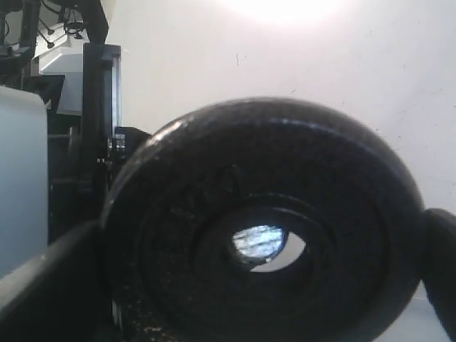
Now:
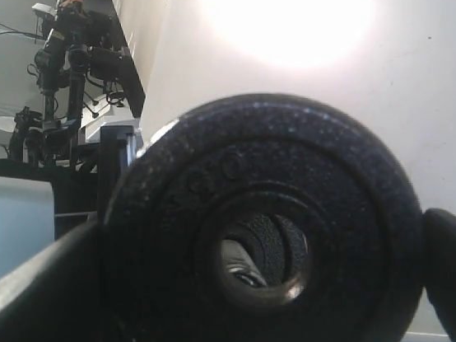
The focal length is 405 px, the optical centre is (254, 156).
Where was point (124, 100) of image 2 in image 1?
[83, 31]
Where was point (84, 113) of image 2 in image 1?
[38, 41]
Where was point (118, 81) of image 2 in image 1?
[77, 9]
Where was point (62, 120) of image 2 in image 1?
[13, 47]
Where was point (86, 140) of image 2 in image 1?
[40, 71]
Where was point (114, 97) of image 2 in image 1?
[71, 27]
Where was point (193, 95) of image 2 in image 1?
[166, 28]
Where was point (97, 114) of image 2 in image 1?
[52, 45]
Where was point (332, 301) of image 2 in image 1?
moved
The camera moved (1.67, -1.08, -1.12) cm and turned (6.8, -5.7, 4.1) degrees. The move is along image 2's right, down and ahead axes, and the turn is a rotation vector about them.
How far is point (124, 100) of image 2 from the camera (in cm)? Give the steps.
Match in image 1: (83, 31)
Lens distortion: small
With the camera's turn undone = (83, 31) rotated by (-6.8, 5.7, -4.1) degrees = (126, 96)
Parallax in y = 96 − 100 = -4 px, too small to triangulate
Estimated depth ≈ 163.8 cm
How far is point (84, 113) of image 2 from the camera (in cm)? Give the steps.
Match in image 1: (38, 41)
Lens distortion: small
With the camera's turn undone = (38, 41) rotated by (-6.8, 5.7, -4.1) degrees = (86, 109)
Parallax in y = 109 − 113 = -4 px, too small to triangulate
Estimated depth ≈ 173.4 cm
